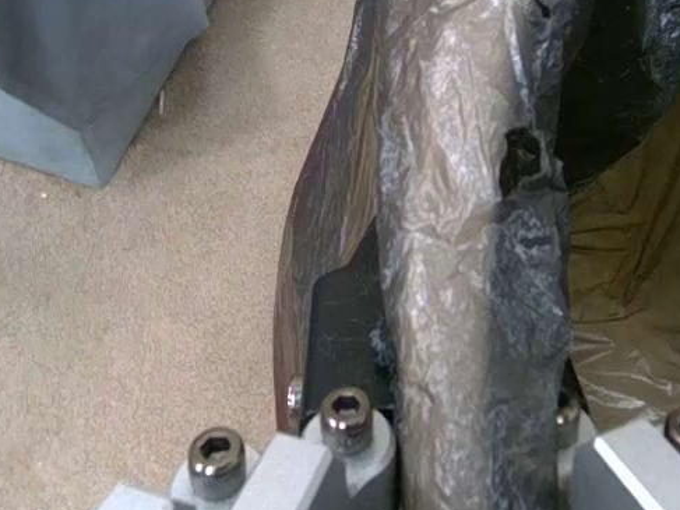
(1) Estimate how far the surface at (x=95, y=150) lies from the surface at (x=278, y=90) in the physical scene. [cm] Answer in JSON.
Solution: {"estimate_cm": 18.3}
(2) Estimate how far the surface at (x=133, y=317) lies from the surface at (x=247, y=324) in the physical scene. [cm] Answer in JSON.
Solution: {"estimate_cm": 9.2}
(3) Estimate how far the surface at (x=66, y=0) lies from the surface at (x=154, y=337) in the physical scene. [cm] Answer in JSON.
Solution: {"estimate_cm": 20.4}
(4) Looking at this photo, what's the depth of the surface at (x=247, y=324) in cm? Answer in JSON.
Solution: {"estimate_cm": 56.5}
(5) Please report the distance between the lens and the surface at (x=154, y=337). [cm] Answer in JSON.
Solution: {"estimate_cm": 55.6}
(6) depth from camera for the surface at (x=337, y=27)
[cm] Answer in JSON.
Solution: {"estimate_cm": 72.5}
